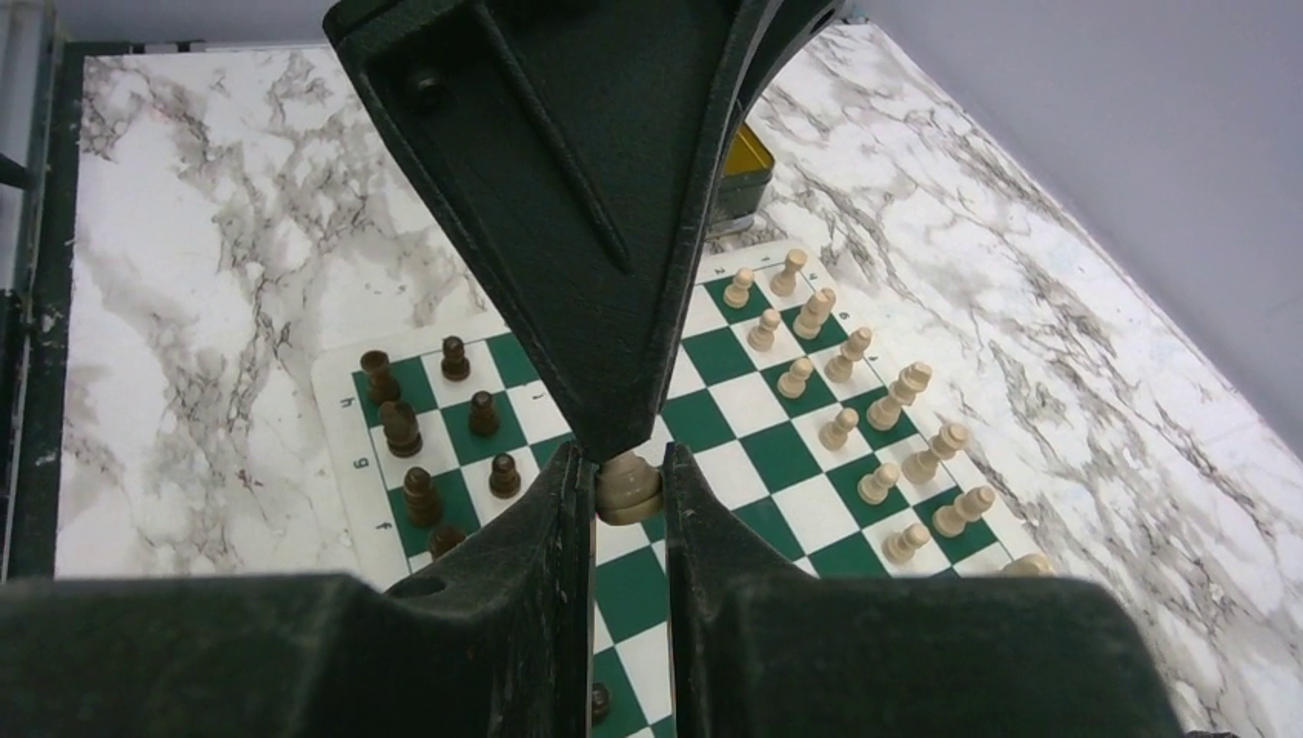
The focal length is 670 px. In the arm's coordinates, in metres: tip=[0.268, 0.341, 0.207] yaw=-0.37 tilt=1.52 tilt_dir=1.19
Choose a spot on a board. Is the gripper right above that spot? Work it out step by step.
Board: pixel (779, 480)
Where the gripper would land: (631, 457)
Offset right in the image ≈ 0.114 m
Offset up in the image ≈ 0.100 m (measured parallel to the ground, though from here the point appears below the landing spot)
Image right, in the arm's axes = (cos(yaw), sin(yaw)) = (cos(-0.37), sin(-0.37)) = (0.932, -0.362)
Image up, in the arm's axes = (-sin(yaw), cos(yaw)) = (0.362, 0.932)
Move = offset right * image right + offset up * image up = 0.114 * (0.932, -0.362) + 0.100 * (0.362, 0.932) = (0.142, 0.052) m
Goal = tip + move = (0.268, 0.341) + (0.142, 0.052) = (0.410, 0.393) m
Length of the move = sqrt(0.142^2 + 0.052^2) = 0.151 m
Lined up (within 0.02 m)? 0.151 >= 0.02, so no
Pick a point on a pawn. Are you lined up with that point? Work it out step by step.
Pawn: pixel (798, 372)
Where the gripper would land: (631, 457)
Offset right in the image ≈ 0.124 m
Offset up in the image ≈ 0.160 m
Image right, in the arm's axes = (cos(yaw), sin(yaw)) = (cos(-0.37), sin(-0.37)) = (0.932, -0.362)
Image up, in the arm's axes = (-sin(yaw), cos(yaw)) = (0.362, 0.932)
Move = offset right * image right + offset up * image up = 0.124 * (0.932, -0.362) + 0.160 * (0.362, 0.932) = (0.173, 0.104) m
Goal = tip + move = (0.268, 0.341) + (0.173, 0.104) = (0.441, 0.445) m
Length of the move = sqrt(0.173^2 + 0.104^2) = 0.202 m
Lined up (within 0.02 m)? 0.202 >= 0.02, so no
